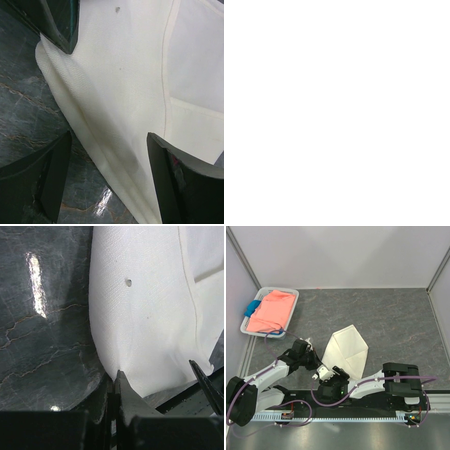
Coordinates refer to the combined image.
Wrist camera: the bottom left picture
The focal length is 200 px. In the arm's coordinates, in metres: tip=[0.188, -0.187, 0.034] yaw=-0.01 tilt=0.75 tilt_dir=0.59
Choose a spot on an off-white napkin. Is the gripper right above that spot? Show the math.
Off-white napkin: pixel (155, 303)
Spot straight below the gripper: (93, 359)
Offset right in the image: about 0.063 m
Offset up in the image: about 0.039 m
Image right, in the arm's axes = (cos(yaw), sin(yaw)) = (cos(-0.01), sin(-0.01)) = (1.000, -0.010)
Image up, in the arm's axes = (-sin(yaw), cos(yaw)) = (0.010, 1.000)
Move = offset right * image right + offset up * image up = 0.063 * (1.000, -0.010) + 0.039 * (0.010, 1.000) = (0.063, 0.038) m
Target = tip + move = (0.188, -0.187) + (0.063, 0.038) = (0.251, -0.149) m
Distance to move = sqrt(0.063^2 + 0.038^2) = 0.074 m
Lined up (within 0.02 m)? 0.074 >= 0.02, so no
